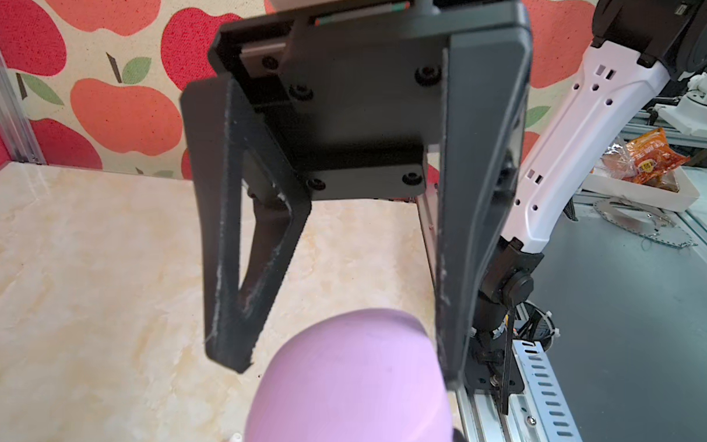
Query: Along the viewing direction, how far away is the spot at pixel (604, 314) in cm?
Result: It's about 56.8 cm away.
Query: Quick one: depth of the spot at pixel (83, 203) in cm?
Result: That's 61.5 cm.
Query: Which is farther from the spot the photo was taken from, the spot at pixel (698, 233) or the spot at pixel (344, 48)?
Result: The spot at pixel (698, 233), it's more distant.
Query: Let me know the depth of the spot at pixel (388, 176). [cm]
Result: It's roughly 14.1 cm from the lens.
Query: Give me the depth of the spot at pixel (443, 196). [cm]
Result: That's 9.8 cm.
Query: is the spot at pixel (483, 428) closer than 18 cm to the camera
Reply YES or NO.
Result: NO.
